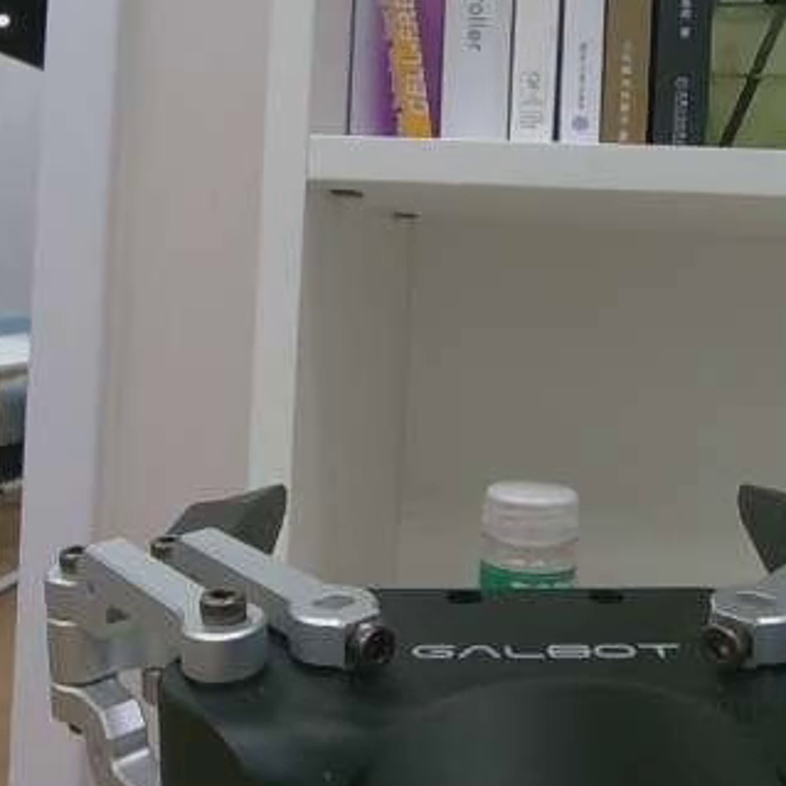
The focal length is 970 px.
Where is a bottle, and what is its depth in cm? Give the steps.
Pixel: (528, 516)
Endpoints: (484, 535), (577, 535)
Size in the image = 577 − 484 = 93 px
Actual size ≈ 3.9 cm
Distance from the camera = focal length × actual size / size in the image = 970 × 3.9 / 93 = 40.7 cm
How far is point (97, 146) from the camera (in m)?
0.655
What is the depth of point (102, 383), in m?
0.658
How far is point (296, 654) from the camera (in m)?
0.126
